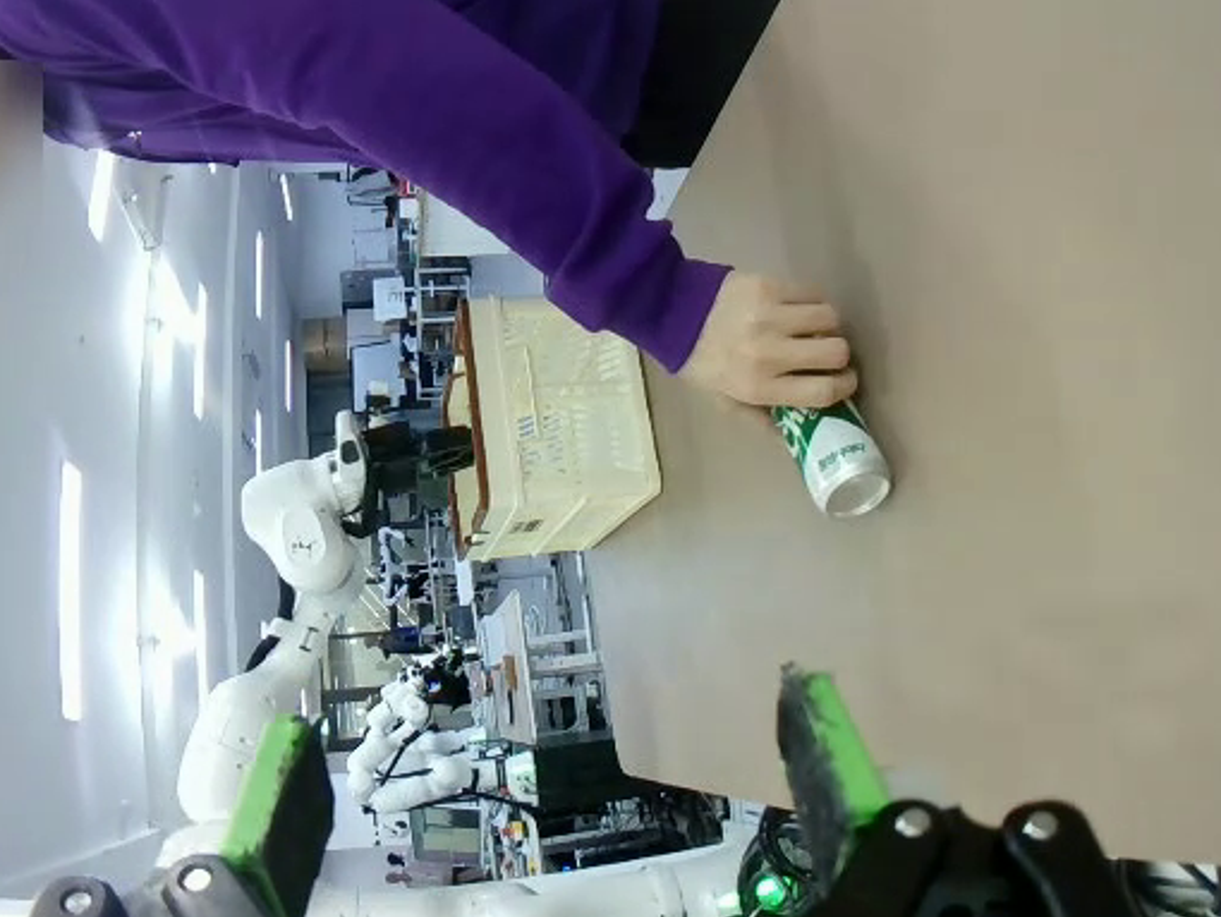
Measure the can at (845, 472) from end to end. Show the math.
Physical size ≈ 7.5 cm
Opposite edges: (815, 410), (865, 514)
Size in the image = √((865 - 815)² + (514 - 410)²) = 115 px
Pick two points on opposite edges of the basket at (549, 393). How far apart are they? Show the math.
Physical size ≈ 20.2 cm
Opposite edges: (473, 430), (647, 415)
Size in the image = √((647 - 473)² + (430 - 415)²) = 175 px
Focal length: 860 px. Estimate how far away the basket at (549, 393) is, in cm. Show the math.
Depth = focal length × physical size / size in the image = 860 × 20.2 / 175 = 99.3 cm
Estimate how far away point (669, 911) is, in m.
0.97
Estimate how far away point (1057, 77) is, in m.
0.33
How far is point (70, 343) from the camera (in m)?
3.36
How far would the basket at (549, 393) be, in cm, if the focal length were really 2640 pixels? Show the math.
Depth = focal length × physical size / size in the image = 2640 × 20.2 / 175 = 304.7 cm
